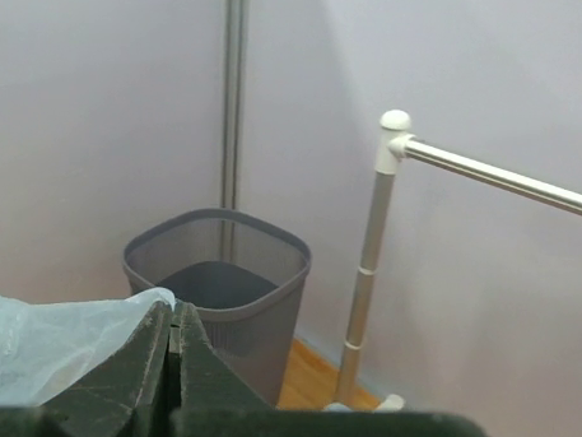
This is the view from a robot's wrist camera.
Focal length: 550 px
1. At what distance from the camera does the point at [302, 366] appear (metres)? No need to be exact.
1.04 metres.
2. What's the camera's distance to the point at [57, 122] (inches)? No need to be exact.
32 inches.
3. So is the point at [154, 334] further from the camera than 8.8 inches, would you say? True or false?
False.
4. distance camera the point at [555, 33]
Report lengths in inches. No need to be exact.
26 inches.
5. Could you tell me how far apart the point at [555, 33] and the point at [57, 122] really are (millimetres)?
667 millimetres.
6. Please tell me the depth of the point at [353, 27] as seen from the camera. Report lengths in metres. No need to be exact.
0.83 metres.
